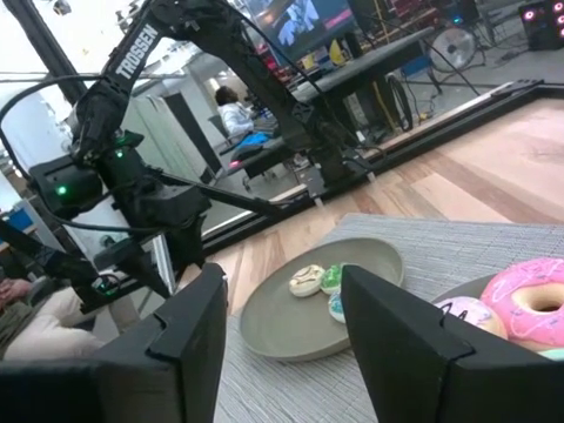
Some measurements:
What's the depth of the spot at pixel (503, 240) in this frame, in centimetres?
approx. 40.1 centimetres

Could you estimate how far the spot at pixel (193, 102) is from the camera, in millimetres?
approx. 4590 millimetres

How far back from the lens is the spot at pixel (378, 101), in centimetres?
approx. 182.3 centimetres

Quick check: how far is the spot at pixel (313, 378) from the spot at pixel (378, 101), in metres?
approx. 1.671 metres

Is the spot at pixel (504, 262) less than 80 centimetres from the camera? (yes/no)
yes

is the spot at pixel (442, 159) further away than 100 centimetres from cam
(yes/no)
no

